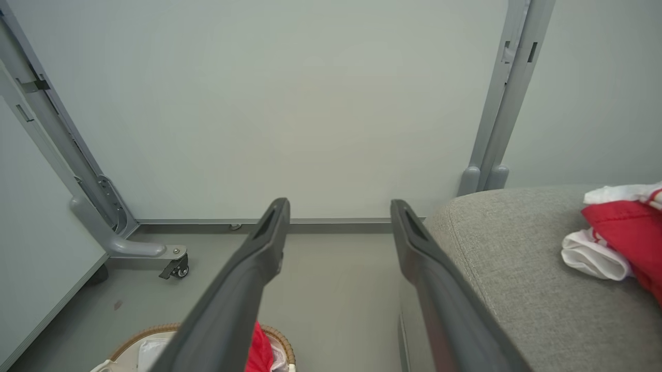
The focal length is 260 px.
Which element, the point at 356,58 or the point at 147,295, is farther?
the point at 147,295

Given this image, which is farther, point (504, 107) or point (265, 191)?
point (265, 191)

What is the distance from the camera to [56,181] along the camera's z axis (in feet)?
1.710

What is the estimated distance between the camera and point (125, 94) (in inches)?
21.37

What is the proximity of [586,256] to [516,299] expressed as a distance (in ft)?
0.224

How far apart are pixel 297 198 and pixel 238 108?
26.7 centimetres

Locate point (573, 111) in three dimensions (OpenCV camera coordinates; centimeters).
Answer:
(50.7, -15.5, 50.9)

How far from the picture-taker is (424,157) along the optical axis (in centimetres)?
59.1

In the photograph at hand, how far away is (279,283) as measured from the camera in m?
0.633

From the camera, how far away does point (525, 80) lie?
48.7 centimetres

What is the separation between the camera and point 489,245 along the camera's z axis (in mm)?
269

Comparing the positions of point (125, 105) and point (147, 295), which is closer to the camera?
point (125, 105)

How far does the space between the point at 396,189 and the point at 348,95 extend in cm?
26.7

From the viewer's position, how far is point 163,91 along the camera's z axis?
0.534 m

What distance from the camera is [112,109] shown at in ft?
1.844

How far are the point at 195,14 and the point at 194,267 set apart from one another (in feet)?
1.986

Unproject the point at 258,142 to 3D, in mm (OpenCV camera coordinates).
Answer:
(-169, -101, 592)

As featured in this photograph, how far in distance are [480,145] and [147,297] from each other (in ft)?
2.907

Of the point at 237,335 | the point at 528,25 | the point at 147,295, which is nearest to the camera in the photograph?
the point at 237,335

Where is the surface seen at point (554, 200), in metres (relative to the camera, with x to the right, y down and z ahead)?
(0.271, 0.019, 0.299)

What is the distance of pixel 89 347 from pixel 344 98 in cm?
77.7

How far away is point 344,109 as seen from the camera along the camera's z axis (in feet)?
1.768

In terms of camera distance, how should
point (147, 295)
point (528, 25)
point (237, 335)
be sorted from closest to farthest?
point (237, 335), point (528, 25), point (147, 295)
